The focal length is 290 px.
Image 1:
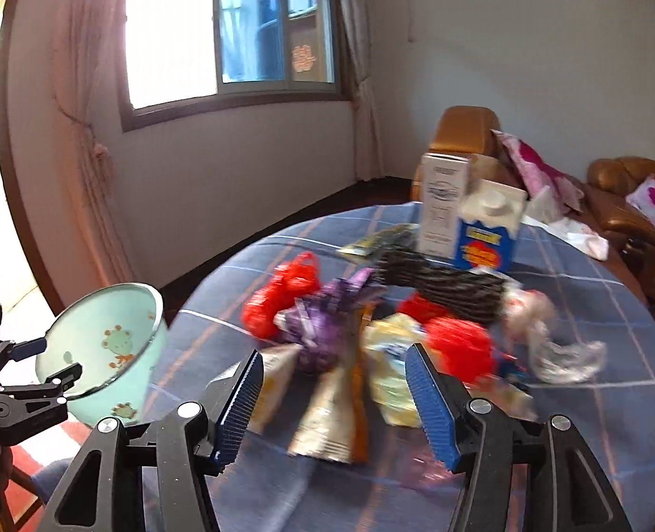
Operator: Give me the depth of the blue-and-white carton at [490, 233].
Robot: about 29.7cm
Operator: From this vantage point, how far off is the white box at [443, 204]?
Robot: about 33.6cm
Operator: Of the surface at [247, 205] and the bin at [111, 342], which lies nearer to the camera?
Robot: the bin at [111, 342]
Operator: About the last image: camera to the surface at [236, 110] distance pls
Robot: about 136.1cm
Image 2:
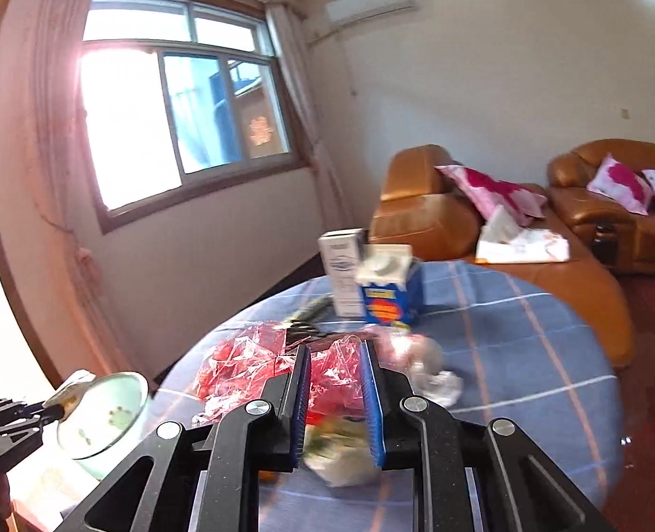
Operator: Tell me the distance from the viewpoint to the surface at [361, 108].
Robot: about 240.3cm
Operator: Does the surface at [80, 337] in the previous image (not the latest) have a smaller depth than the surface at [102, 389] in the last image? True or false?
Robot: true
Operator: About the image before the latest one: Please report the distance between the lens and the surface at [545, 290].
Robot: about 28.3cm
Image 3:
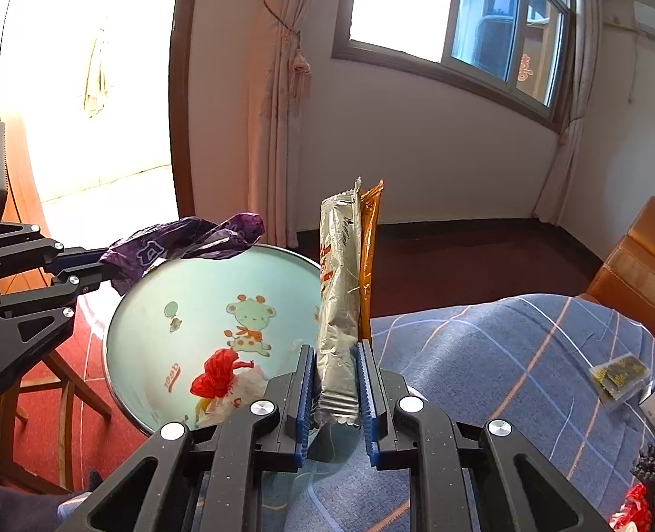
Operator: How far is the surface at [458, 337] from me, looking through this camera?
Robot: about 21.7cm
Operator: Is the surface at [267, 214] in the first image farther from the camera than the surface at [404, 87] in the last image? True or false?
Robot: true
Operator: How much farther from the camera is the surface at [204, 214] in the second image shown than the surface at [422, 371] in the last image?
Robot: 137.8cm
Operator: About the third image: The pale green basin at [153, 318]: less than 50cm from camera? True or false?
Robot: true
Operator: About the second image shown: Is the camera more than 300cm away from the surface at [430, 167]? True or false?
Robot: false
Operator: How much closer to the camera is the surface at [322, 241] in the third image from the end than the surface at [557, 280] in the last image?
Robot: 108.4cm
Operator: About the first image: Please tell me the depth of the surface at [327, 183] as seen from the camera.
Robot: about 221.9cm
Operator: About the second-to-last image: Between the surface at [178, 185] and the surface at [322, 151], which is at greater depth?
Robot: the surface at [322, 151]
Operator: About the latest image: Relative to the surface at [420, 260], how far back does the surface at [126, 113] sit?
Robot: about 25.7cm
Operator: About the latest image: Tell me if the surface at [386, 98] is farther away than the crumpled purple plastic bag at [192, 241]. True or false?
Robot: true
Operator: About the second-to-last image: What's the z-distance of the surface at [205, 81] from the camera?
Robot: about 160.5cm
